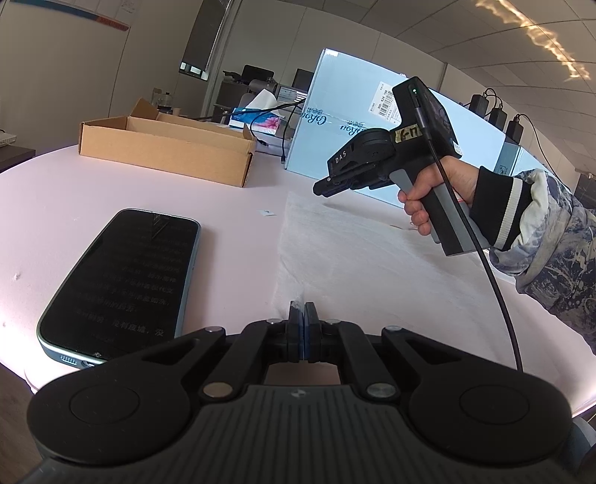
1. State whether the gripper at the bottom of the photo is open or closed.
The gripper appears closed, with its fingertips together.
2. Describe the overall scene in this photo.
A black gripper points across a pale table in an office-like room, with a smartphone lying on the left and a white sheet in the middle. On the right, a hand in a patterned sleeve holds a black and grey handheld device with a cable. A brown cardboard box and a large light blue box stand farther back on the table.
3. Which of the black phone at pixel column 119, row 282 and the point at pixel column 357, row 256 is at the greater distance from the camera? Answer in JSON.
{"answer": "point at pixel column 357, row 256"}
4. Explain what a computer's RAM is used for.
RAM temporarily holds the data and programs the computer is currently using so they can be accessed quickly.
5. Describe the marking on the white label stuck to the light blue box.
A black barcode with small print
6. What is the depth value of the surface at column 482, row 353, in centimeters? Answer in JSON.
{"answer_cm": 18.9}
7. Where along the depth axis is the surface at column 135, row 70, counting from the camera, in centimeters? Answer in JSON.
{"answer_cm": 165.8}
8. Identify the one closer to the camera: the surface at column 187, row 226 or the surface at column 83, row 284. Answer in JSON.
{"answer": "surface at column 83, row 284"}
